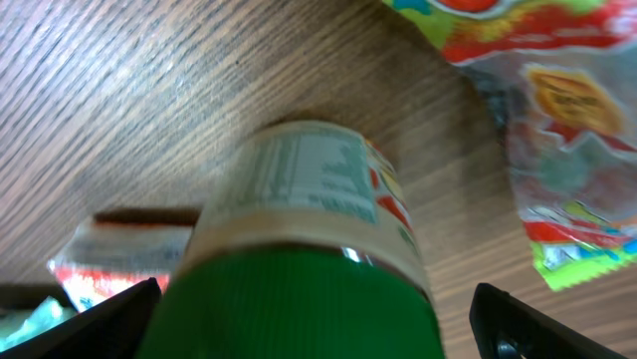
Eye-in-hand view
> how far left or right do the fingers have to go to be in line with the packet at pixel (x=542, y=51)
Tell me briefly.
Estimate: 0.047 m to the right.
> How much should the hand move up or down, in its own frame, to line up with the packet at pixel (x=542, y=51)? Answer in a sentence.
Offset is 0.067 m up.
